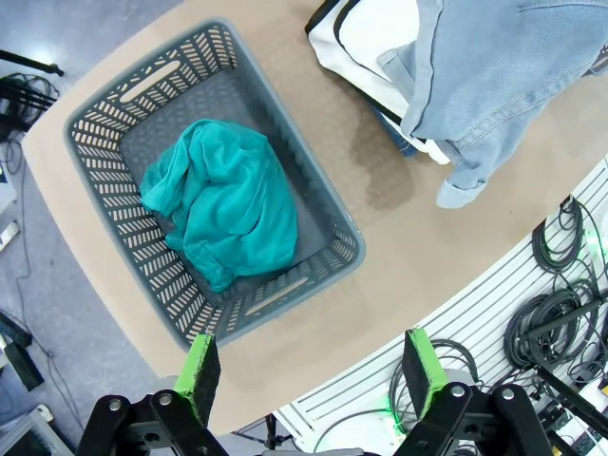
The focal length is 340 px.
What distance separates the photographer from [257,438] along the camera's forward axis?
4.592 ft

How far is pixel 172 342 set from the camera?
18.32 inches

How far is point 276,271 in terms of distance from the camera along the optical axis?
0.450 m

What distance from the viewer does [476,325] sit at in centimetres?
64.3

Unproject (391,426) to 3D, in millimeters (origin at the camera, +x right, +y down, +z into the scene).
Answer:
(185, 411, 619)

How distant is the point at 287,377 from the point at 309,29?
48.7cm

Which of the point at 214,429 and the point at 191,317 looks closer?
the point at 191,317

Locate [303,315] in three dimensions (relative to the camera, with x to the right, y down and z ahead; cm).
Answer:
(0.0, 12.2, 47.2)

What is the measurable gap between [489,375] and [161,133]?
0.812m

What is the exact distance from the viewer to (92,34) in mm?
1191

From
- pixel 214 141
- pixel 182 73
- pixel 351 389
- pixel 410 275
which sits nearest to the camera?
pixel 214 141

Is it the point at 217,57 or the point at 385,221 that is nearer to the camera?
the point at 217,57

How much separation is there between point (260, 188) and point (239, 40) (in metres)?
0.160

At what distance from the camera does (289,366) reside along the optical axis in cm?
47.9

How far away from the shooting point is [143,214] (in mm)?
412

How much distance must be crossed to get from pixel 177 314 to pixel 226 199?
143 millimetres

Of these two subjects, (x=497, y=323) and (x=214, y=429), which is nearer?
(x=214, y=429)

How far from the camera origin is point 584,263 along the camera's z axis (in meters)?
0.642

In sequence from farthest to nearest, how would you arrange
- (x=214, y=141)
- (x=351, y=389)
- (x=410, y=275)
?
(x=351, y=389) → (x=410, y=275) → (x=214, y=141)

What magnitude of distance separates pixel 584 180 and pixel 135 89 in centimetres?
92.5

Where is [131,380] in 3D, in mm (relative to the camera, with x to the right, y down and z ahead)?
(-807, 712, 1366)

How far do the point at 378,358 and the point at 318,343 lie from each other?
222 mm

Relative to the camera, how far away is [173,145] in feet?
1.359
